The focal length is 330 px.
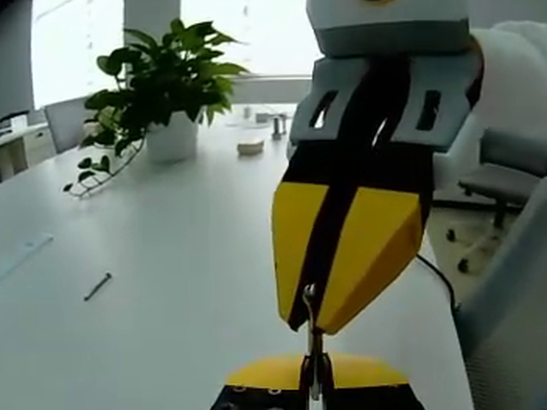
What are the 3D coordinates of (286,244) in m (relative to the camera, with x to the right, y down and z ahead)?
(0.004, 0.013, 0.106)

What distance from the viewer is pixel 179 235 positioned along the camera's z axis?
0.45 meters

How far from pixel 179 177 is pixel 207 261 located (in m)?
0.35

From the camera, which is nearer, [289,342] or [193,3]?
[289,342]

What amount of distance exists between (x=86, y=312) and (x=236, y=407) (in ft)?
0.99

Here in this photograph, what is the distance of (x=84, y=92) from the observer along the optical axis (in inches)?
114.45

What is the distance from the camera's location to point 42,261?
0.39 meters

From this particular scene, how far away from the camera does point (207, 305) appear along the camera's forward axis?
314 mm

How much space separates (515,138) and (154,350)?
200.4 cm

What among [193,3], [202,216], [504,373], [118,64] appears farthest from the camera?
[193,3]

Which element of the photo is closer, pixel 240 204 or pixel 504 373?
pixel 504 373

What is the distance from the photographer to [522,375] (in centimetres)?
17.3

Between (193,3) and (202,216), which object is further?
(193,3)

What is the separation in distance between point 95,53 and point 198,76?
2822 millimetres

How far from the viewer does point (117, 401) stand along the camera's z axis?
203mm

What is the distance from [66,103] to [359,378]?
1778 millimetres

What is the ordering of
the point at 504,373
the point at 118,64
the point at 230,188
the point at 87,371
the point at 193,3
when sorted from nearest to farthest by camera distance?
the point at 504,373 → the point at 87,371 → the point at 230,188 → the point at 118,64 → the point at 193,3

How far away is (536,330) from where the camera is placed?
180mm

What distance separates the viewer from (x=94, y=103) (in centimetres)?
68.8

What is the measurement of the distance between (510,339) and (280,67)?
7.724 ft

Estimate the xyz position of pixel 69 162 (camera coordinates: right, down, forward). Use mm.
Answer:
(-685, -141, 935)

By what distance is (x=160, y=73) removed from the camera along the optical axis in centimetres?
69.9

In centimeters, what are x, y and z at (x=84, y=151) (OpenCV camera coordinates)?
(-70.0, -19.6, 105.6)
